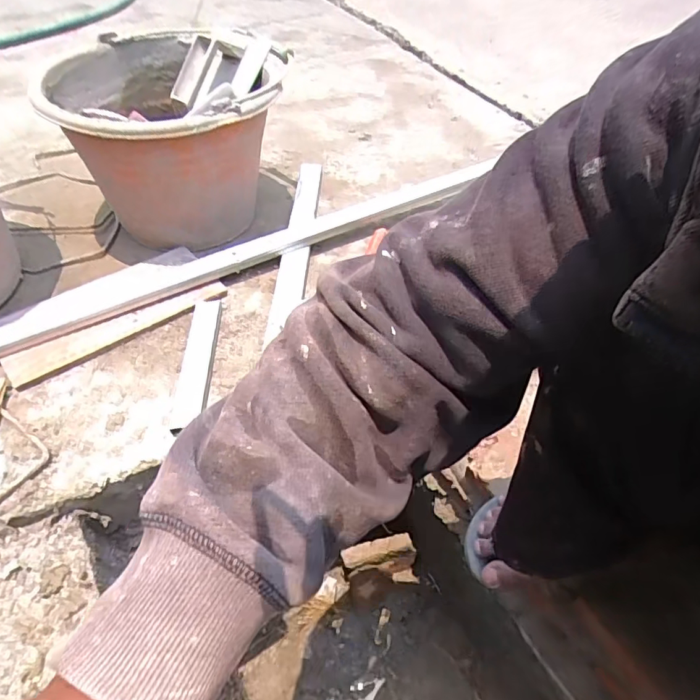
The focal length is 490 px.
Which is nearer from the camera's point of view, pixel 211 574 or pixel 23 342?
pixel 211 574

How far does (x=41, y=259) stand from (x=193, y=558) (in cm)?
58.3

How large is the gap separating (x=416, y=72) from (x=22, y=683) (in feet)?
4.145

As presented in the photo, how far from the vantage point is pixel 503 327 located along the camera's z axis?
8.54 inches

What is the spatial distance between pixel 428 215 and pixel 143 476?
0.374m

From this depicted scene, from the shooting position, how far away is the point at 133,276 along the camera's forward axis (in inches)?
24.15

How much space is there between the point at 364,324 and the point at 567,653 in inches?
22.56

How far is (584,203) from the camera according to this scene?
7.52 inches

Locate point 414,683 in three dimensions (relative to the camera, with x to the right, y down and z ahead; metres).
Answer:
(0.116, 0.593, 0.849)

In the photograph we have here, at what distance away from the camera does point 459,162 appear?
904 mm

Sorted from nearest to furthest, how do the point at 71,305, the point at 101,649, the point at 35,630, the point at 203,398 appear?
the point at 101,649 < the point at 35,630 < the point at 203,398 < the point at 71,305

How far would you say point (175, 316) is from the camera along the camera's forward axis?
0.589 metres

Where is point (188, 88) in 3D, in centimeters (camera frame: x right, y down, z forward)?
(-19.9, -32.3, 61.3)

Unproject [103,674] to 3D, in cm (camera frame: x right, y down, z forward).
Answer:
(-8.9, 11.8, 17.6)

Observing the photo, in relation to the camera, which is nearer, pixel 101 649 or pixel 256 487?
pixel 101 649

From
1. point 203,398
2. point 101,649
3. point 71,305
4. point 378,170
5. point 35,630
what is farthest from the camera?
point 378,170

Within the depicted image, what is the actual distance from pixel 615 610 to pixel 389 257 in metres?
0.498

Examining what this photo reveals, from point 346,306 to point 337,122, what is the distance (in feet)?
2.717

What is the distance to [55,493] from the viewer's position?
1.454 feet

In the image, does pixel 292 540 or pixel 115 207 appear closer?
pixel 292 540

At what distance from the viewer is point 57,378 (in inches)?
20.66

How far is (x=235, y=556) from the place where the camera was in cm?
19.9

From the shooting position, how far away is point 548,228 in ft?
0.669
